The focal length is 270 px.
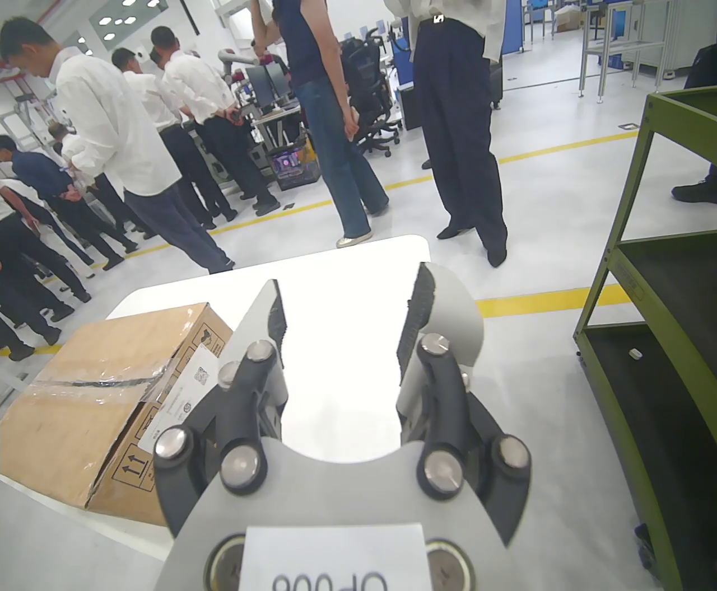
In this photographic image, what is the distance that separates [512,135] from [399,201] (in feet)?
3.813

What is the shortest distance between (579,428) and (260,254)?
1.879 metres

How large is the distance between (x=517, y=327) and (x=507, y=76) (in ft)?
11.637

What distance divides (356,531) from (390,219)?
1787 millimetres

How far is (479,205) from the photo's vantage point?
1078mm

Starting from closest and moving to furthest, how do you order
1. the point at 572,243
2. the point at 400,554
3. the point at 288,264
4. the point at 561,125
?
the point at 400,554, the point at 288,264, the point at 572,243, the point at 561,125

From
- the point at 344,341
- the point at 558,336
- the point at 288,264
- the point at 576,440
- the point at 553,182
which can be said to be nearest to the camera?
the point at 344,341

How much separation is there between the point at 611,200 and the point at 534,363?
3.608ft

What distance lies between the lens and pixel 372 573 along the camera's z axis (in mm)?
41

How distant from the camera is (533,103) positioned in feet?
7.611

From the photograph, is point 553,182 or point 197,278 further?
point 553,182

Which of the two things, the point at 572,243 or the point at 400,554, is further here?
the point at 572,243

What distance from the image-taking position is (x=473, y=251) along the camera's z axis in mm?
1340

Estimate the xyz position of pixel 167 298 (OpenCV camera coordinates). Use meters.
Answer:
(-0.444, 0.032, 0.658)

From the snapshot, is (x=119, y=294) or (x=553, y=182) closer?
(x=553, y=182)

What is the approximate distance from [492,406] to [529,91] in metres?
3.222

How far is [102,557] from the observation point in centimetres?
78.7

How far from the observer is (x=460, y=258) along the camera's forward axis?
1.336 metres

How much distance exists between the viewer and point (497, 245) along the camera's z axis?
115.3cm

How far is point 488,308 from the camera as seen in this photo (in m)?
1.090

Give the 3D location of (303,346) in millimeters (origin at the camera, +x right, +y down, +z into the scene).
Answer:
(-72, 98, 437)

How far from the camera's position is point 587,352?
2.460 feet

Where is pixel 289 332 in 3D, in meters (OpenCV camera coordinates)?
(-0.101, 0.081, 0.464)
